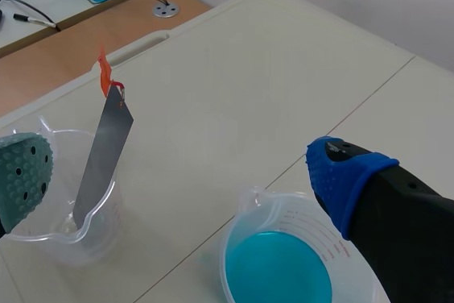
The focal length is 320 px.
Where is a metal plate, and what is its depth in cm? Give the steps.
Position in the image: (161, 10)
Edge pixels: (153, 10), (179, 10)
Span in the image = 179 − 153 = 26 px
True span ≈ 7.3 cm
Depth = focal length × true span / span in the image = 320 × 7.3 / 26 = 89.8 cm
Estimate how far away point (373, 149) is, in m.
0.331
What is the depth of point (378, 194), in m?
0.082
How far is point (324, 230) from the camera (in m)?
0.216
